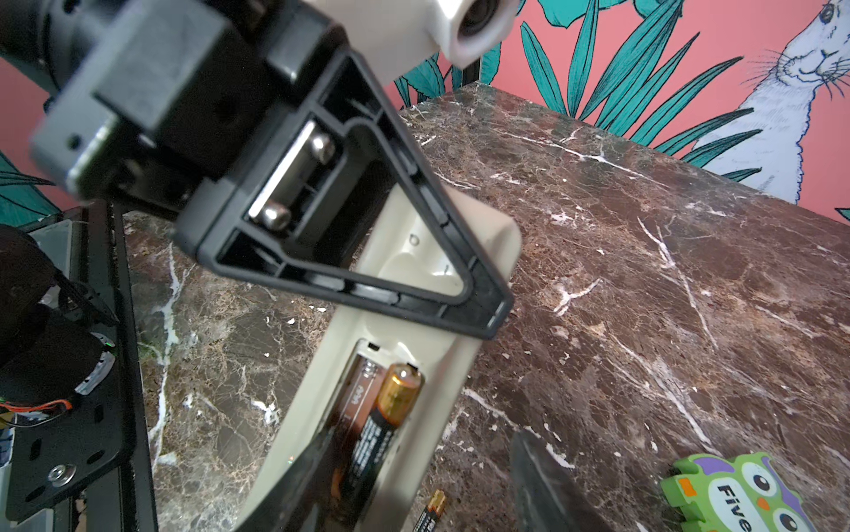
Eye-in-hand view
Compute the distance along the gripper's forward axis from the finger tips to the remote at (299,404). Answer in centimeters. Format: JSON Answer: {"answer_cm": 0.8}
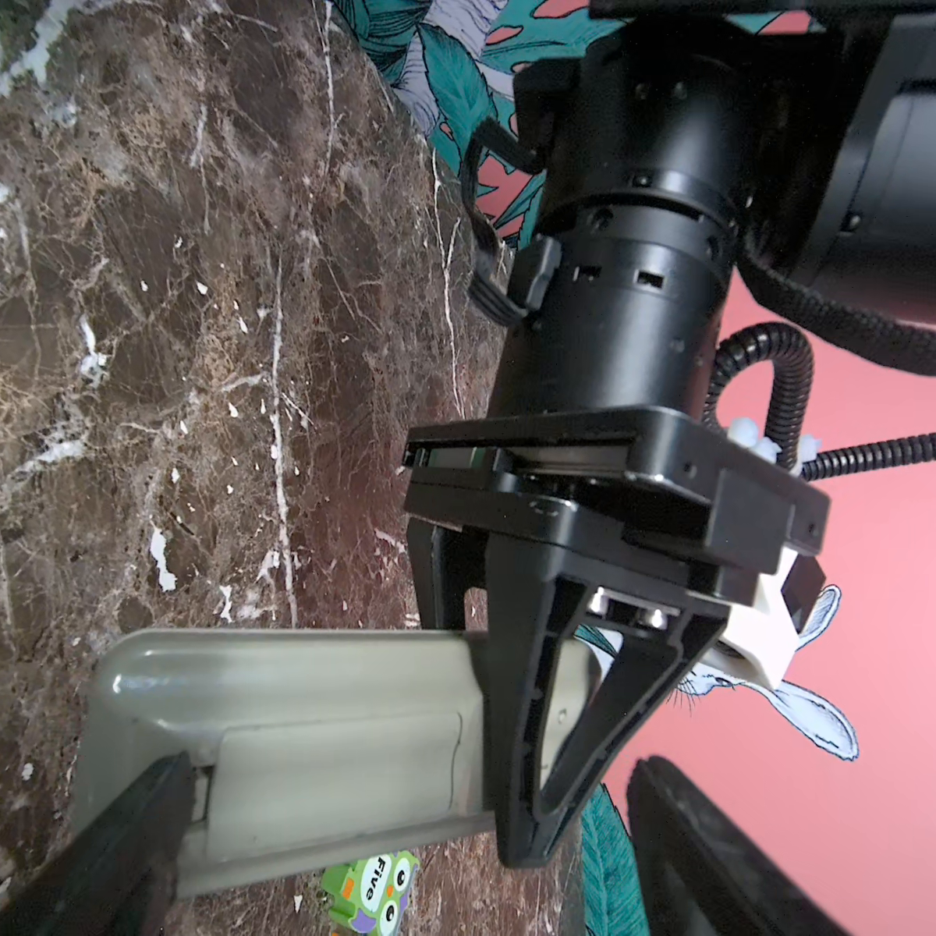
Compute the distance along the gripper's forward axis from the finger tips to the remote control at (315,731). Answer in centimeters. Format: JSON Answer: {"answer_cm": 1.3}
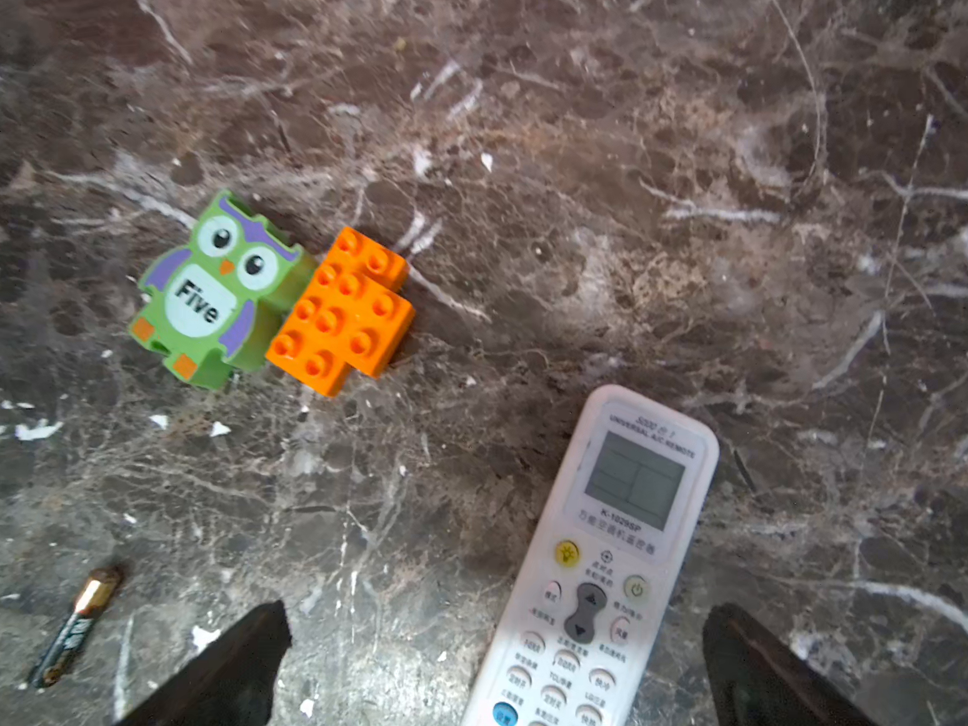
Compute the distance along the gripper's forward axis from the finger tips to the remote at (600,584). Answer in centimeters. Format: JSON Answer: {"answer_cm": 4.0}
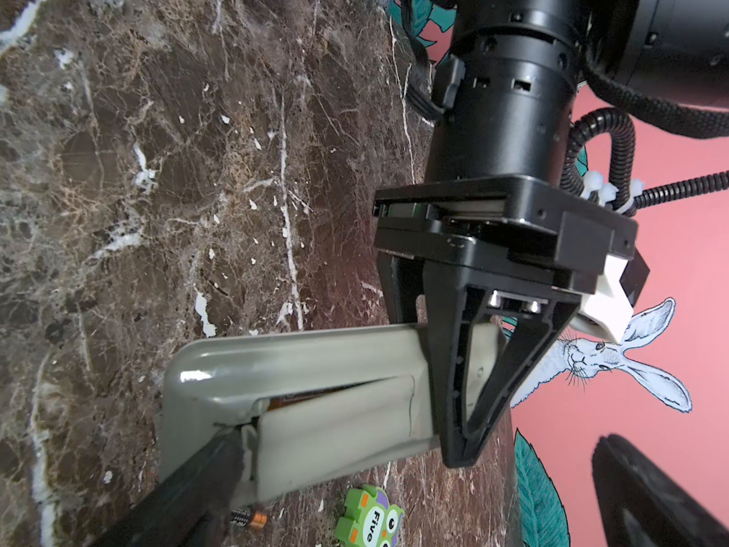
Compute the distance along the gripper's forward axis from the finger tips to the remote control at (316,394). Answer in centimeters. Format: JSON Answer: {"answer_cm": 2.5}
